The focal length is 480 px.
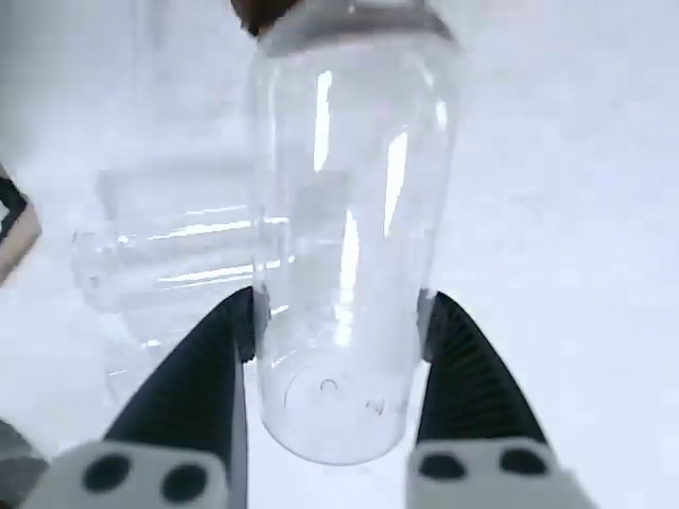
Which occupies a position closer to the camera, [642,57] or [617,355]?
[642,57]

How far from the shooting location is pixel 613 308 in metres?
0.278

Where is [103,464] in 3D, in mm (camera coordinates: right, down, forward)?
(-37, 32, 73)

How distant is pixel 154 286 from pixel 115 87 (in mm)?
97

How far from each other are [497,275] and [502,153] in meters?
0.068

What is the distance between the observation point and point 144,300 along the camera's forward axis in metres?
0.248

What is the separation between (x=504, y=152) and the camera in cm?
22.9

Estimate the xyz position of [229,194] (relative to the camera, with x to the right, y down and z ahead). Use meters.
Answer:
(-0.056, -0.028, 0.225)

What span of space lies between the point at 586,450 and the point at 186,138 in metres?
0.326

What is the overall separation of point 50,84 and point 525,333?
0.879ft

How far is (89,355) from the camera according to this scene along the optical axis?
263 mm

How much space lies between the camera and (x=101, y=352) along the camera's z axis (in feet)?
0.860

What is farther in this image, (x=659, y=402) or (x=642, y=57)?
(x=659, y=402)

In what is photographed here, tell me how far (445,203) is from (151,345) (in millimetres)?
174

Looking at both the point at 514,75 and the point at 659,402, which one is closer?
the point at 514,75

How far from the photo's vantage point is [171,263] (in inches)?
9.39

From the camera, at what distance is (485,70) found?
0.213 metres

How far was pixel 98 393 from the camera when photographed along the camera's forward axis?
275 millimetres

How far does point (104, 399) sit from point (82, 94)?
171mm

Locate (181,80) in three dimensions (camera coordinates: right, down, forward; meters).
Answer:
(-0.070, -0.073, 0.202)

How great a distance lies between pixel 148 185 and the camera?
8.66 inches
